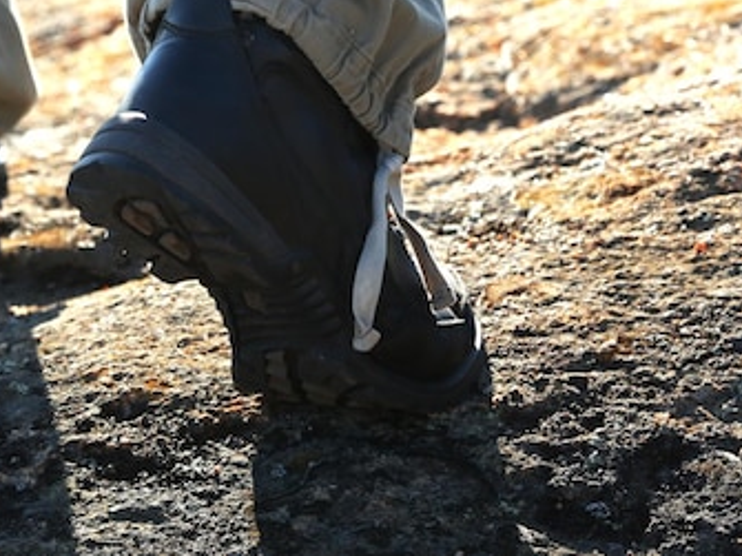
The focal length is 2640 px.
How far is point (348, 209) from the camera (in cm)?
136.2
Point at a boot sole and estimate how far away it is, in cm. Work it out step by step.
Pixel: (244, 275)
Opposite edges: (89, 147), (444, 408)
Size in pixels = sqrt((444 - 89)^2 + (408 - 147)^2) = 441 px
Physical size ≈ 22.0 cm
Depth = focal length * physical size / size in pixels = 2640 * 22.0 / 441 = 131.7 cm
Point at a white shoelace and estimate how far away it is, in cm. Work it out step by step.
Pixel: (379, 258)
Opposite edges: (379, 340), (388, 153)
Size in pixels = sqrt((388 - 379)^2 + (340 - 153)^2) = 187 px
Physical size ≈ 9.7 cm
Depth = focal length * physical size / size in pixels = 2640 * 9.7 / 187 = 136.9 cm
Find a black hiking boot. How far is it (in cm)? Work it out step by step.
Pixel: (275, 215)
Opposite edges: (147, 60), (430, 406)
Size in pixels = sqrt((430 - 147)^2 + (406 - 60)^2) = 447 px
Physical size ≈ 22.7 cm
Depth = focal length * physical size / size in pixels = 2640 * 22.7 / 447 = 134.1 cm
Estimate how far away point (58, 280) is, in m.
1.811
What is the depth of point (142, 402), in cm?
146.7
